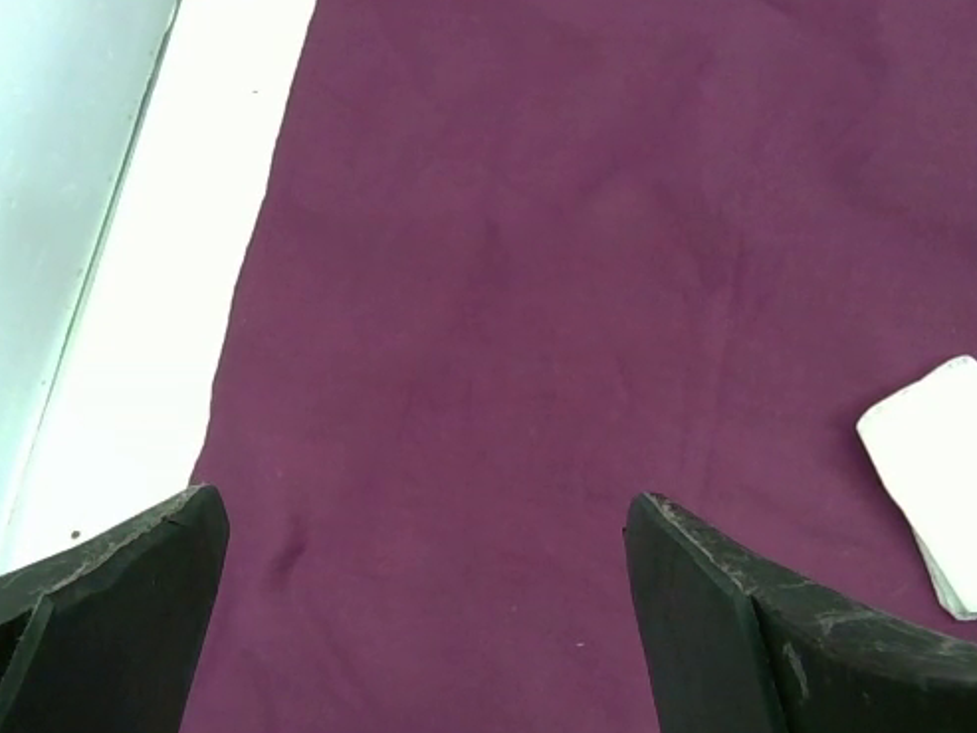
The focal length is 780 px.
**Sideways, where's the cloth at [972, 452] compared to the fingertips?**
right 16.1 centimeters

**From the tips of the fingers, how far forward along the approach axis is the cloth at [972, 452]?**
5.8 centimeters

